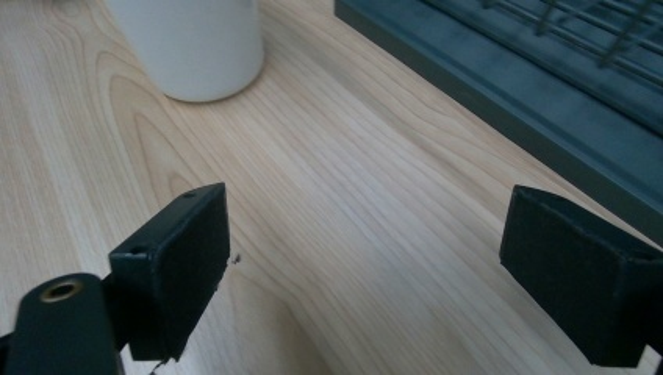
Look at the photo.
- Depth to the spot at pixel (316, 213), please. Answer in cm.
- Estimated at 15 centimeters.
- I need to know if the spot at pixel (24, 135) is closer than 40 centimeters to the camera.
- Yes.
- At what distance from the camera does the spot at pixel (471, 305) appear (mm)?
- Roughly 125 millimeters from the viewpoint.
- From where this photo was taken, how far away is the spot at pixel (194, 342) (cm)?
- The camera is 12 centimeters from the spot at pixel (194, 342).
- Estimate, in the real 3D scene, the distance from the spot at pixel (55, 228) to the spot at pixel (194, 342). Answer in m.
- Roughly 0.08 meters.
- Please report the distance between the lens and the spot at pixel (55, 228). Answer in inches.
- 6 inches, roughly.
